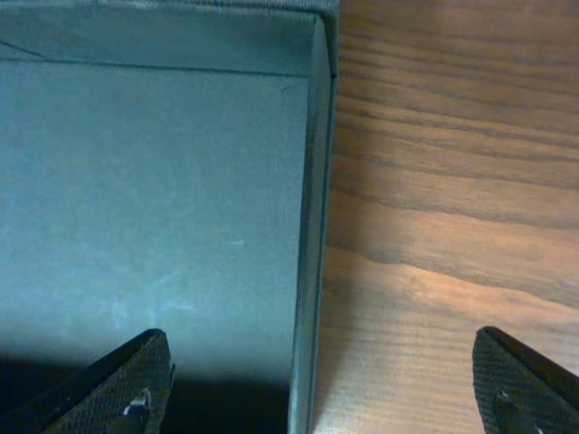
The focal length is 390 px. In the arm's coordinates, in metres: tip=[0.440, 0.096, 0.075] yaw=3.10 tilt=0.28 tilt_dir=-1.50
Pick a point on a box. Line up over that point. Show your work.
Box: at (133, 119)
Going straight down, the gripper lands at: (323, 264)
Gap right in the picture ≈ -0.083 m
Gap up in the picture ≈ 0.065 m
Picture right, in the arm's axes = (cos(yaw), sin(yaw)) = (cos(3.10), sin(3.10)) = (-0.999, 0.042)
Picture up, in the arm's axes = (-sin(yaw), cos(yaw)) = (-0.042, -0.999)
Move = gap right × picture right + gap up × picture up = -0.083 × (-0.999, 0.042) + 0.065 × (-0.042, -0.999) = (0.080, -0.068) m
New position = tip + move = (0.440, 0.096) + (0.080, -0.068) = (0.520, 0.028) m
Length of the move = √(0.080² + (-0.068)²) = 0.105 m
Already lined up (within 0.02 m)? 0.105 ≥ 0.02, so no
